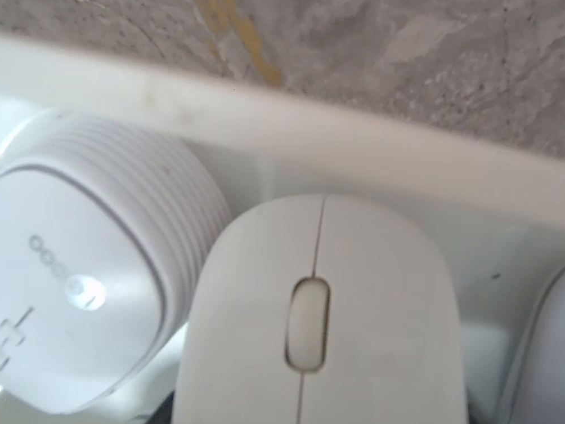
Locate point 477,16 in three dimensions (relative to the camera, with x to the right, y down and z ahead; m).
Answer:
(0.047, -0.044, 0.086)

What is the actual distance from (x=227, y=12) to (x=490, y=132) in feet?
0.244

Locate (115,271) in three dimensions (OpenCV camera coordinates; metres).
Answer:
(-0.037, 0.012, 0.088)

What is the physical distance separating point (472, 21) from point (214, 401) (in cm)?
9.5

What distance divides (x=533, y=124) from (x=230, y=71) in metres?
0.080

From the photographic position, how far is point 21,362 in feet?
0.344

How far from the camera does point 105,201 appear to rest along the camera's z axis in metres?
0.084

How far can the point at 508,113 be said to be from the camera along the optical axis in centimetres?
9.1

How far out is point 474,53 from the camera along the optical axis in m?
0.088

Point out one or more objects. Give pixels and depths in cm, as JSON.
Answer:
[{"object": "ribbed white mouse", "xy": [52, 291], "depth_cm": 9.4}]

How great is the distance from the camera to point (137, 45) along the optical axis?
0.106 metres

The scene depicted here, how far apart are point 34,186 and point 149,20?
0.162 ft

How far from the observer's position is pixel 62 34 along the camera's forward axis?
0.359 ft

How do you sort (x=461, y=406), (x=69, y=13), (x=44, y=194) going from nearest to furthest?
(x=461, y=406)
(x=44, y=194)
(x=69, y=13)

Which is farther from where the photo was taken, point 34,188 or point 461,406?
point 34,188

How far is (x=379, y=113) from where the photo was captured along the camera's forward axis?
0.097 m

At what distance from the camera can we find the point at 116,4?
0.104 metres

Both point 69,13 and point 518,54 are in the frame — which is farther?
point 69,13
